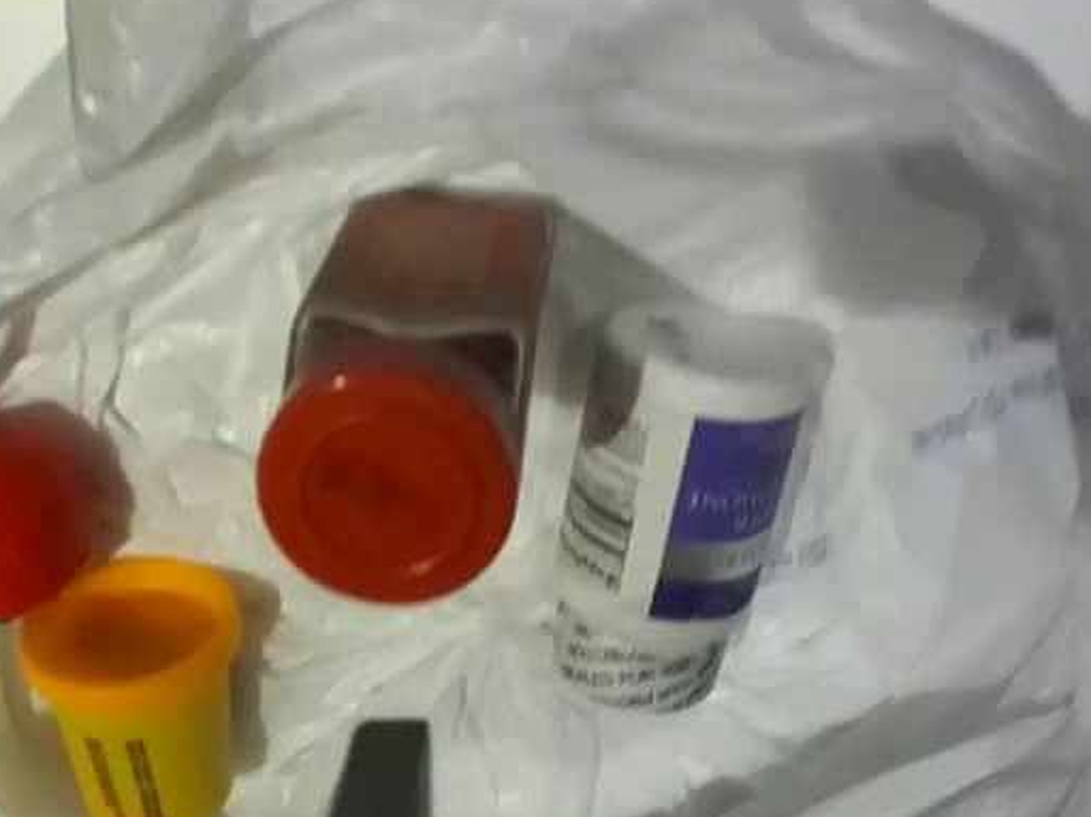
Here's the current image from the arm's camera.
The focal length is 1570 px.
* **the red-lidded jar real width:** 40 mm
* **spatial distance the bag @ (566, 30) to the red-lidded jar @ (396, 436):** 78 mm
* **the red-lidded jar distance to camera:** 255 mm
